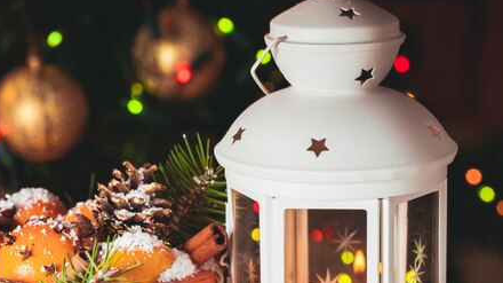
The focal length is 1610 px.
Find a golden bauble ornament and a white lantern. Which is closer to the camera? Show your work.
Golden bauble ornament: at (39, 111), depth ≈ 125.6 cm
White lantern: at (338, 225), depth ≈ 85.0 cm
Comparison: 85.0 < 125.6
Answer: white lantern
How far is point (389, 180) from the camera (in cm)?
78.9
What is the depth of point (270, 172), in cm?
79.6
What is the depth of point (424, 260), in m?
0.84
